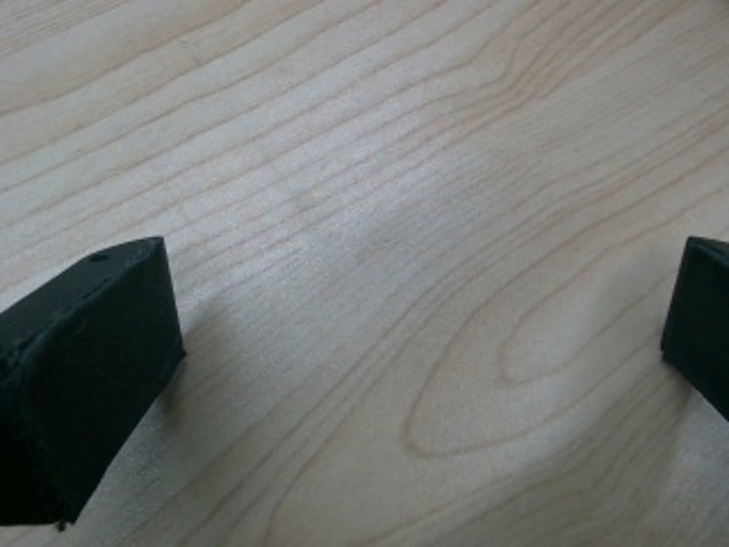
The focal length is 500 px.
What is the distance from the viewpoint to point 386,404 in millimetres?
93

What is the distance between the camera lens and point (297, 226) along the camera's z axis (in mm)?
108

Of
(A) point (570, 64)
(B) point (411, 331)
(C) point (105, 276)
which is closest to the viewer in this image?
(C) point (105, 276)

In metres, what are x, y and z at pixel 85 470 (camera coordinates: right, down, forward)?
(-0.036, 0.025, 0.065)

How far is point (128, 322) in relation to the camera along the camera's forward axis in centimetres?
7.4

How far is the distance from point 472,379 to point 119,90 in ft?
0.350

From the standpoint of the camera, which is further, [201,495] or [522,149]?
[522,149]

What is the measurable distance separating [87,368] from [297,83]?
3.29 inches

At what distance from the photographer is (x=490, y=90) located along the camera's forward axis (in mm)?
120

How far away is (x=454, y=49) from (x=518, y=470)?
10.0 centimetres

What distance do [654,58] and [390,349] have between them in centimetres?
10.2

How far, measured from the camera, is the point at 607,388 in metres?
0.092

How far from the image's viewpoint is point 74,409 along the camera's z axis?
6.3 cm

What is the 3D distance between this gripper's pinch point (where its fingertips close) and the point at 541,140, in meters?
0.041

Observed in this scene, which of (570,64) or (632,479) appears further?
(570,64)

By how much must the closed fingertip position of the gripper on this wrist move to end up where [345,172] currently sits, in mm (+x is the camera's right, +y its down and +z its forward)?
(-15, -18, 5)

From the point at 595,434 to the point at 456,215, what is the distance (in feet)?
0.169

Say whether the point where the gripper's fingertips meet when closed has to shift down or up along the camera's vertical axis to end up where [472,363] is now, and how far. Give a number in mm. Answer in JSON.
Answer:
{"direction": "down", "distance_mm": 22}

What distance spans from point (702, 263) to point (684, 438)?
0.036m

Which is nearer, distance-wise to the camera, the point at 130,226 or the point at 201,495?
the point at 201,495

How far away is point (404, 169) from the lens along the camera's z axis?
0.368ft

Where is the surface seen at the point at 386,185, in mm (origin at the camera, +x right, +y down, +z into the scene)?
(5, -20, 111)

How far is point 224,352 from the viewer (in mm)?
98

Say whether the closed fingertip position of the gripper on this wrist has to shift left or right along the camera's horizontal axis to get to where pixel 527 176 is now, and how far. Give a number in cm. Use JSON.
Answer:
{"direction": "right", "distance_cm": 2.6}

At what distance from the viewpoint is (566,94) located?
0.118m

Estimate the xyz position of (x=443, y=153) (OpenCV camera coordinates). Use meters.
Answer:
(0.018, -0.028, 0.113)

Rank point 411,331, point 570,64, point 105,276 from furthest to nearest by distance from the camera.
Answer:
point 570,64, point 411,331, point 105,276
